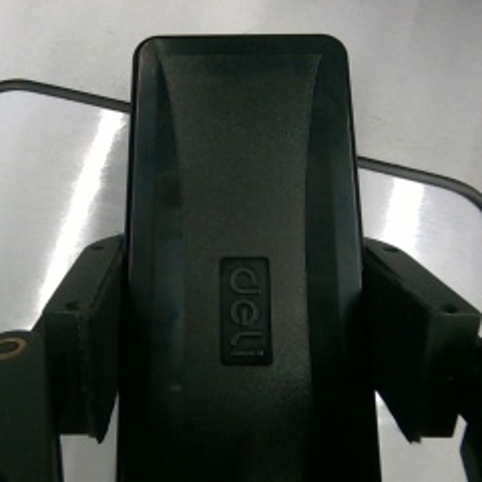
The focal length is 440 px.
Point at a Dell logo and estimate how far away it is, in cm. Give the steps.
Location: (246, 314)
Edge pixels: (244, 258), (246, 364)
Size in the image = sqrt((246 - 244)**2 + (364 - 258)**2) = 106 px
Actual size ~ 1.9 cm
Distance = focal length * actual size / size in the image = 440 * 1.9 / 106 = 7.9 cm
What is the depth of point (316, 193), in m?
0.083
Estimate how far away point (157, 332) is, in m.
0.078
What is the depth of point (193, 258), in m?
0.081
